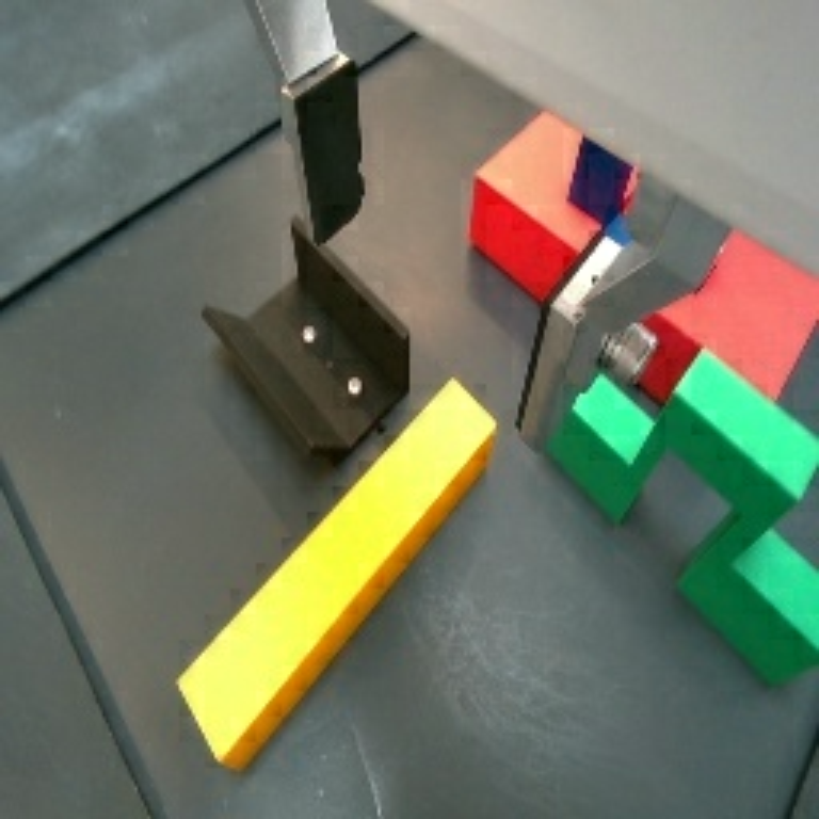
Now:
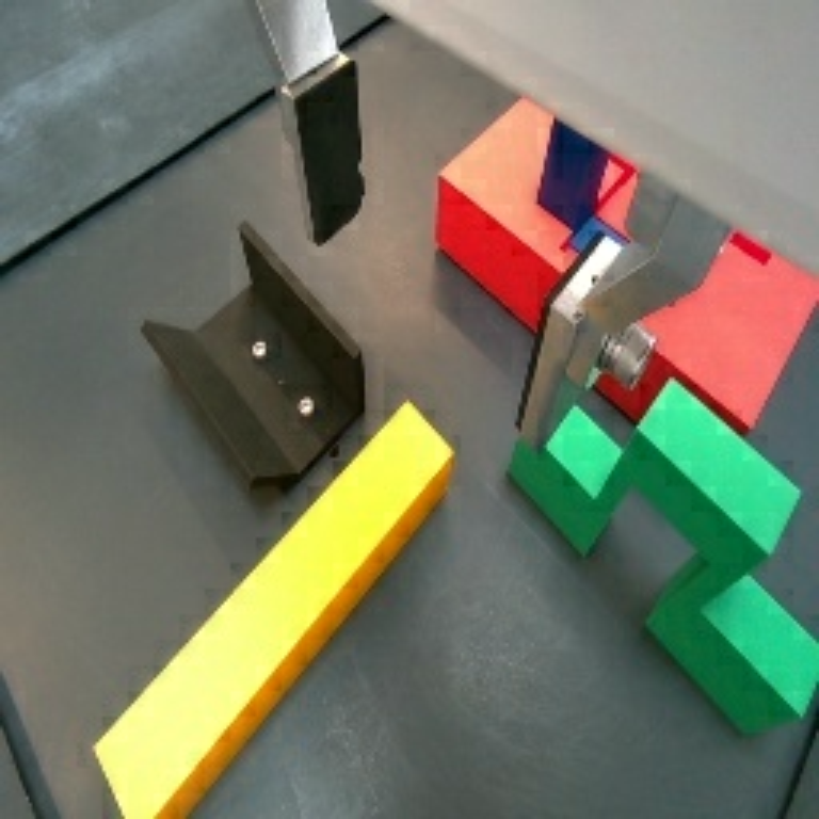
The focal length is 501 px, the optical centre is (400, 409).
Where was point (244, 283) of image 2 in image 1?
[293, 274]
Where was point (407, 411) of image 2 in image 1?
[453, 386]
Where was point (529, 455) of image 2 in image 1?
[564, 431]
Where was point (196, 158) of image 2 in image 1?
[240, 161]
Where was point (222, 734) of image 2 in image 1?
[294, 672]
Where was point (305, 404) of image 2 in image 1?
[353, 384]
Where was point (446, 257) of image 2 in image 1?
[480, 253]
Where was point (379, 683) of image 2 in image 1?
[429, 636]
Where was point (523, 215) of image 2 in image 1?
[554, 213]
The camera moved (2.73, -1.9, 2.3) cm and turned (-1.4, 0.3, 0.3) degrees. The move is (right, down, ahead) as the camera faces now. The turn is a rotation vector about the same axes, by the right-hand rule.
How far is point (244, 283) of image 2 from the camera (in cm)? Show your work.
Match in image 1: (293, 274)
Lens distortion: small, but non-square pixels can throw off triangulation
Depth ≈ 38.6 cm
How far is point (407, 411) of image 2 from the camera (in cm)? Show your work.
Match in image 1: (453, 386)
Lens distortion: small
Corrected for the turn = (453, 386) rotated by (1.4, -0.3, -0.3) degrees = (450, 373)
Parallax in x = 450 - 407 = 43 px
Pixels from centre = 450 - 400 = 50 px
Depth = (focal length × move right - pixels from centre × move ahead) / parallax = (501 × 2.73 - 50 × 2.3) / 43 = (1367.73 - 115) / 43 = 1252.73 / 43 = 29.1 cm
